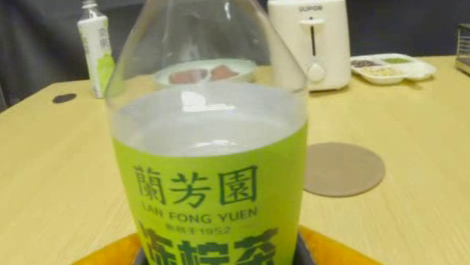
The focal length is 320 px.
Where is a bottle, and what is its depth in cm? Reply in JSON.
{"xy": [209, 88], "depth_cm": 8.3}
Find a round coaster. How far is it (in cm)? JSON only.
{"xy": [341, 165], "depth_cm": 27.8}
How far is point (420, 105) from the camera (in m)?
0.395
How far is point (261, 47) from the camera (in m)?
0.090
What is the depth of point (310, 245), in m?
0.121
